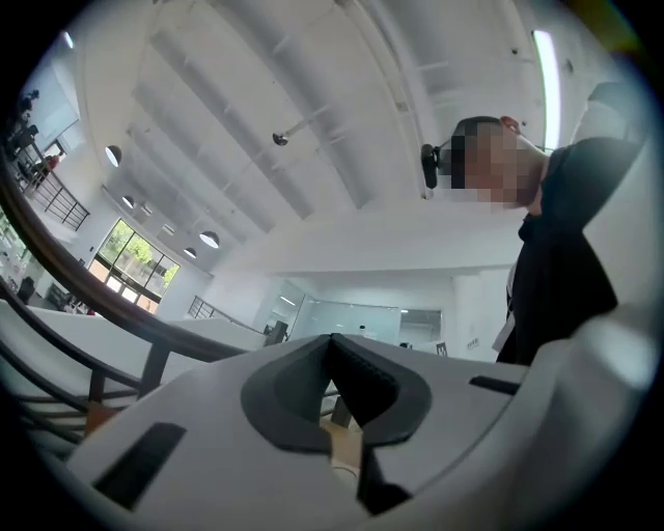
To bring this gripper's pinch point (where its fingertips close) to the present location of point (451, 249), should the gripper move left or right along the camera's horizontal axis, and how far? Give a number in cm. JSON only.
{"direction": "right", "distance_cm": 142.5}

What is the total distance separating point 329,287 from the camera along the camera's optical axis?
479.4 cm

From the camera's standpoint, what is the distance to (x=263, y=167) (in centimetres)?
270.9

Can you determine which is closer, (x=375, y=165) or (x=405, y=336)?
(x=375, y=165)

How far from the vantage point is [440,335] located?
2677 mm

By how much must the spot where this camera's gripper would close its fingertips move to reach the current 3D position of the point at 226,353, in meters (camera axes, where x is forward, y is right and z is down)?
(0.374, -0.403, 0.295)

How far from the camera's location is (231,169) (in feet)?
9.642

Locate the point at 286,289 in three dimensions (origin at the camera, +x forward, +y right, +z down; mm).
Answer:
(4076, -1167, 753)

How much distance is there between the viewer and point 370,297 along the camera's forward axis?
156.77 inches

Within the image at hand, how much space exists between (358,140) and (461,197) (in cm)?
175.7

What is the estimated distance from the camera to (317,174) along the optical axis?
2.696 metres

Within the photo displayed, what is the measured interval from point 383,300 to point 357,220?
217.3cm

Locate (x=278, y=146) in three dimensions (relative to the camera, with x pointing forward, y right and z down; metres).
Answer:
(2.378, -0.933, -2.071)

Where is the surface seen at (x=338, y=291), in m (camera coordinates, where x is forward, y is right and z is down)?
(4.558, 0.239, 0.890)

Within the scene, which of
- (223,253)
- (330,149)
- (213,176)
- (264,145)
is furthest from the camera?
(223,253)

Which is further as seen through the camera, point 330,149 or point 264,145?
point 264,145

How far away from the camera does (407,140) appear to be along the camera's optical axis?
1542mm

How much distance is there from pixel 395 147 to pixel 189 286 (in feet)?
26.722

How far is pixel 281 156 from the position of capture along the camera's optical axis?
8.337 feet

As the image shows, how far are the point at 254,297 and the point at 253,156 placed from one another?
306.2 cm

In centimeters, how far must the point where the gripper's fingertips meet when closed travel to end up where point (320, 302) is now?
474.0

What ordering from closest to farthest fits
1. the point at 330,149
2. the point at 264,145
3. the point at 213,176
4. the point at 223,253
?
1. the point at 330,149
2. the point at 264,145
3. the point at 213,176
4. the point at 223,253

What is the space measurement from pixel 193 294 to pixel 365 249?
23.845 ft

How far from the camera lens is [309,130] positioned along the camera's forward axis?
1.845 metres

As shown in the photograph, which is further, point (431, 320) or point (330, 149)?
point (431, 320)

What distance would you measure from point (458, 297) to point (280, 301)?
159.29 inches

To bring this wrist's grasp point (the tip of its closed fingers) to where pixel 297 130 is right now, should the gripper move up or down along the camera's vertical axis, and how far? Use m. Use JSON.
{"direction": "up", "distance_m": 1.867}
